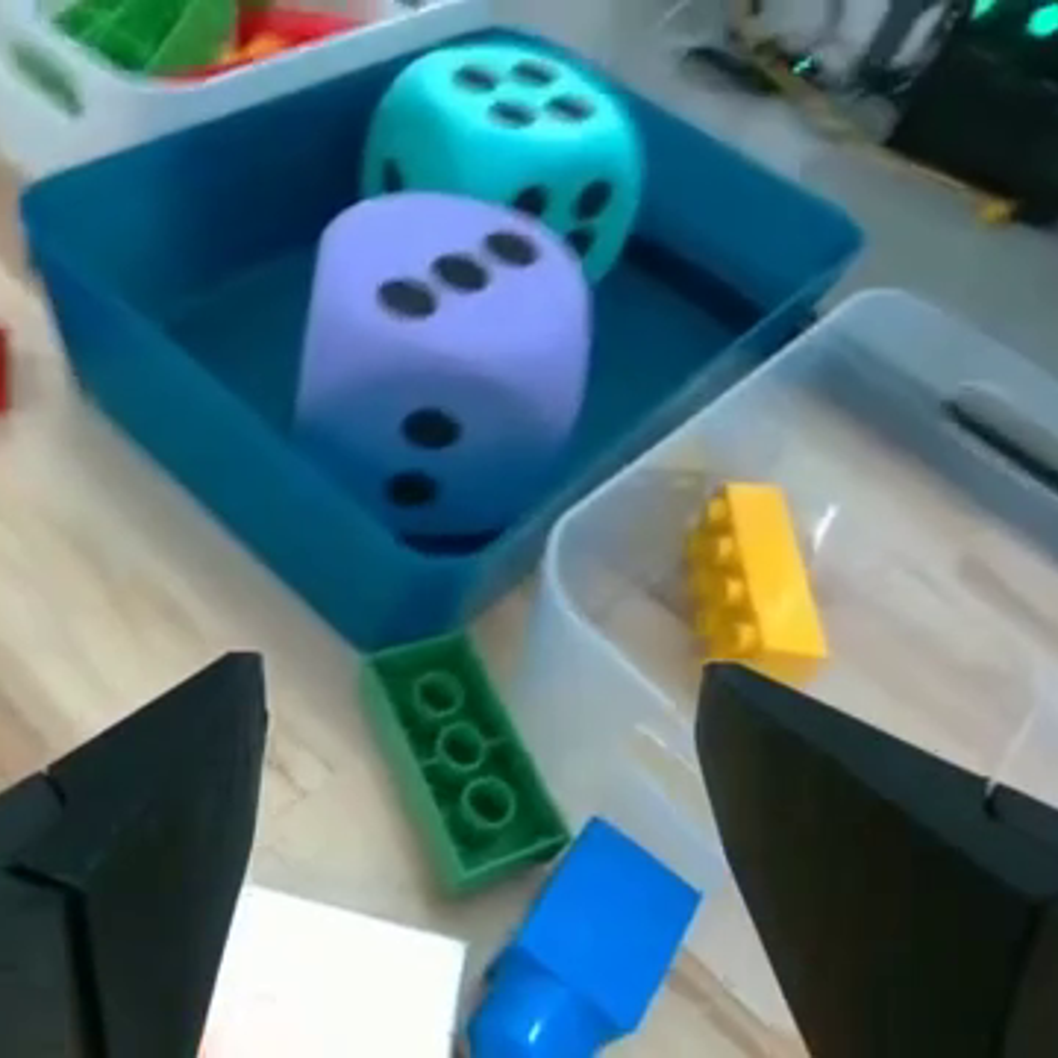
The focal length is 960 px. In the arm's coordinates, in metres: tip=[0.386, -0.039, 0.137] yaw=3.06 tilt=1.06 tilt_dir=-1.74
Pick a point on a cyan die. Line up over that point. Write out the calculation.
Cyan die: pixel (509, 139)
Where the gripper would land: (354, 1000)
Offset right in the picture ≈ 0.038 m
Offset up in the picture ≈ 0.256 m
Picture right, in the arm's axes = (cos(yaw), sin(yaw)) = (cos(3.06), sin(3.06)) = (-0.997, 0.082)
Picture up, in the arm's axes = (-sin(yaw), cos(yaw)) = (-0.082, -0.997)
Move = offset right × picture right + offset up × picture up = 0.038 × (-0.997, 0.082) + 0.256 × (-0.082, -0.997) = (-0.059, -0.252) m
New position = tip + move = (0.386, -0.039) + (-0.059, -0.252) = (0.327, -0.291) m
Length of the move = √((-0.059)² + (-0.252)²) = 0.259 m
Lined up before moving (within 0.02 m)? 0.259 ≥ 0.02, so no
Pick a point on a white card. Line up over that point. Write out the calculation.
White card: pixel (315, 985)
Where the gripper would land: (354, 1000)
Offset right in the picture ≈ -0.009 m
Offset up in the picture ≈ 0.003 m
Picture right, in the arm's axes = (cos(yaw), sin(yaw)) = (cos(3.06), sin(3.06)) = (-0.997, 0.082)
Picture up, in the arm's axes = (-sin(yaw), cos(yaw)) = (-0.082, -0.997)
Move = offset right × picture right + offset up × picture up = -0.009 × (-0.997, 0.082) + 0.003 × (-0.082, -0.997) = (0.009, -0.004) m
New position = tip + move = (0.386, -0.039) + (0.009, -0.004) = (0.395, -0.043) m
Length of the move = √(0.009² + (-0.004)²) = 0.010 m
Lined up before moving (within 0.02 m)? 0.010 < 0.02, so yes
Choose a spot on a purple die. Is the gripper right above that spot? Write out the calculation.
Purple die: pixel (436, 360)
Where the gripper would land: (354, 1000)
Offset right in the picture ≈ 0.011 m
Offset up in the picture ≈ 0.143 m
Picture right, in the arm's axes = (cos(yaw), sin(yaw)) = (cos(3.06), sin(3.06)) = (-0.997, 0.082)
Picture up, in the arm's axes = (-sin(yaw), cos(yaw)) = (-0.082, -0.997)
Move = offset right × picture right + offset up × picture up = 0.011 × (-0.997, 0.082) + 0.143 × (-0.082, -0.997) = (-0.023, -0.142) m
New position = tip + move = (0.386, -0.039) + (-0.023, -0.142) = (0.363, -0.181) m
Length of the move = √((-0.023)² + (-0.142)²) = 0.144 m
Lined up (within 0.02 m)? 0.144 ≥ 0.02, so no
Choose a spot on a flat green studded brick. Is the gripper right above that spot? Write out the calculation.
Flat green studded brick: pixel (459, 759)
Where the gripper would land: (354, 1000)
Offset right in the picture ≈ 0.027 m
Offset up in the picture ≈ 0.062 m
Picture right, in the arm's axes = (cos(yaw), sin(yaw)) = (cos(3.06), sin(3.06)) = (-0.997, 0.082)
Picture up, in the arm's axes = (-sin(yaw), cos(yaw)) = (-0.082, -0.997)
Move = offset right × picture right + offset up × picture up = 0.027 × (-0.997, 0.082) + 0.062 × (-0.082, -0.997) = (-0.032, -0.060) m
New position = tip + move = (0.386, -0.039) + (-0.032, -0.060) = (0.354, -0.099) m
Length of the move = √((-0.032)² + (-0.060)²) = 0.068 m
Lined up (within 0.02 m)? 0.068 ≥ 0.02, so no
